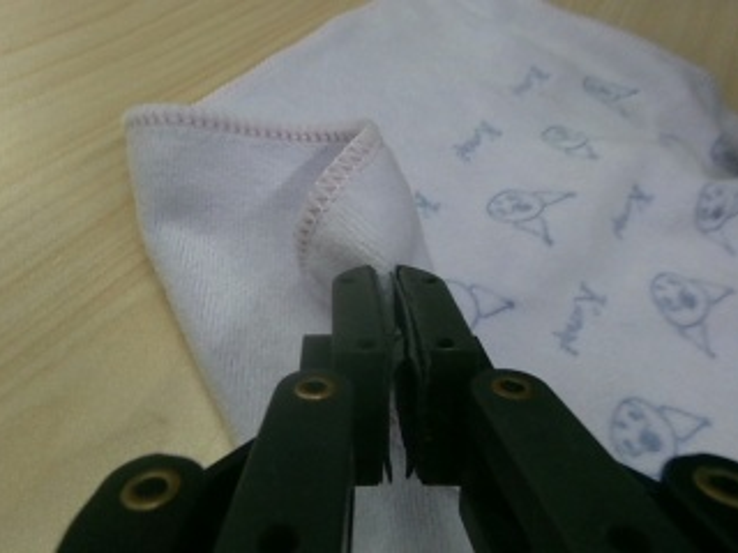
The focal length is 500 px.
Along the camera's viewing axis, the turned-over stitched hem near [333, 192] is 0.116 m out.
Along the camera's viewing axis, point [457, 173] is 0.182 m out.
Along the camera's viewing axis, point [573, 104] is 0.219 m out.
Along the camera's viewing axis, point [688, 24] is 0.298 m out.
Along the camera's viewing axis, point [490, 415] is 0.066 m out.
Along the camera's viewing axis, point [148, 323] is 0.120 m out.
